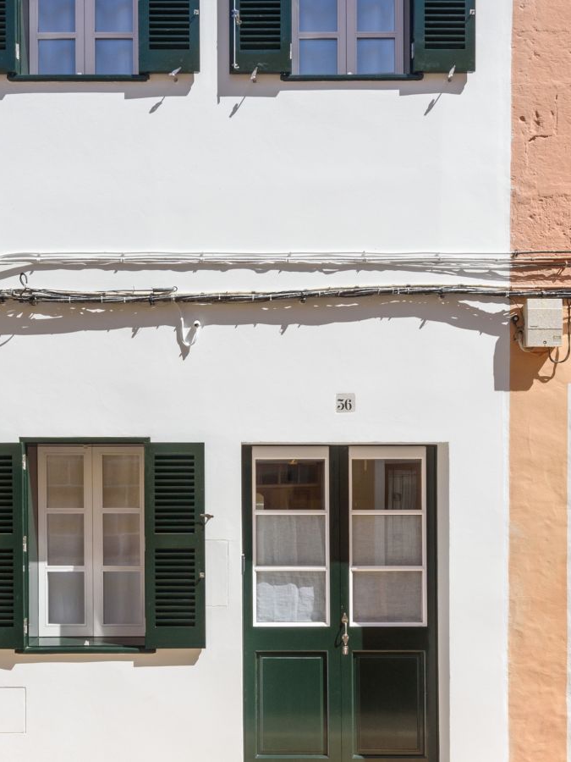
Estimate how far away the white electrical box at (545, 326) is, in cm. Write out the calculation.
Edges: (542, 297), (542, 349)
Real span ≈ 32.9 cm
Span in pixels = 349 − 297 = 52 px
Focal length ≈ 790 px
Depth = focal length × real span / span in pixels = 790 × 32.9 / 52 = 499.8 cm
